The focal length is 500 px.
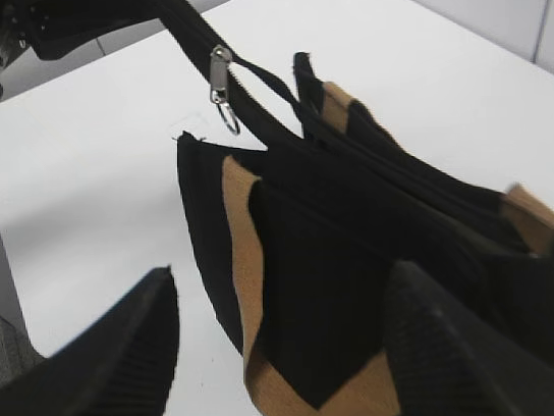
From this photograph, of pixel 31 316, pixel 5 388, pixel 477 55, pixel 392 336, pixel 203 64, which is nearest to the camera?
pixel 5 388

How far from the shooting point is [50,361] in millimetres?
81

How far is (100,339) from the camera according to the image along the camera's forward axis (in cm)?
8.7

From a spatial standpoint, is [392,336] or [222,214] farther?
[222,214]

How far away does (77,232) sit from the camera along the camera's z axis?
1.629ft

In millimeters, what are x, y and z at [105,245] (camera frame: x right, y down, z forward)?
(-162, 35, 479)

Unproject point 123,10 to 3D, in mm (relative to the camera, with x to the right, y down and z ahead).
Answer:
(-81, -104, 266)

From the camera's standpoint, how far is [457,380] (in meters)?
0.08

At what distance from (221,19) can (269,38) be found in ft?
0.32

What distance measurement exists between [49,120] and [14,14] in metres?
0.39

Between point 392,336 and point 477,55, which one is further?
point 477,55

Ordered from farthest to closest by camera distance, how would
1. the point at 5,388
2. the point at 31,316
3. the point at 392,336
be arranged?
the point at 31,316, the point at 392,336, the point at 5,388

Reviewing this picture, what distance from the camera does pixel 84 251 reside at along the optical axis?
48.0 centimetres

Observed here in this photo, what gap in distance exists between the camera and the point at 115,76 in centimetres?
66.0

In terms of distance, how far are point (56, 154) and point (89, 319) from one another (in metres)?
0.24

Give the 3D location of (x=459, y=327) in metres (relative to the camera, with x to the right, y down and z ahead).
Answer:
(0.032, 0.021, 0.088)

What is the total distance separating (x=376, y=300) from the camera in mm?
216

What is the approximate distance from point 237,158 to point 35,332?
0.930 feet

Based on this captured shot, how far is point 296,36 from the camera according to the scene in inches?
25.22

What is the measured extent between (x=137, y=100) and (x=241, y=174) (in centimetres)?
41.1

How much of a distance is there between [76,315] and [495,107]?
435mm

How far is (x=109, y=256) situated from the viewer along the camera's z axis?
0.47 meters
